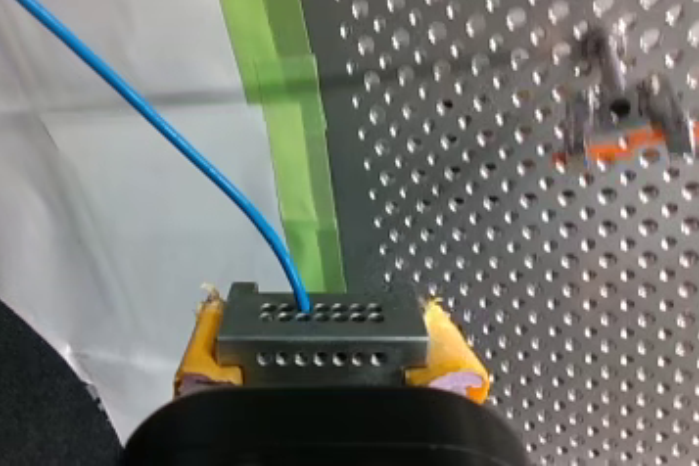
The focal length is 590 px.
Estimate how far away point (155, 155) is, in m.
0.430
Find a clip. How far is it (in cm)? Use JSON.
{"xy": [668, 116], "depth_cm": 15.9}
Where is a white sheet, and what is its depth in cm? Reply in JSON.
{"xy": [73, 220], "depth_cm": 50.4}
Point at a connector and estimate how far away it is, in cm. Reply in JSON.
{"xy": [322, 339], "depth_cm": 11.1}
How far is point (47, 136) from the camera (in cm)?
46.5
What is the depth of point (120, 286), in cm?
52.6
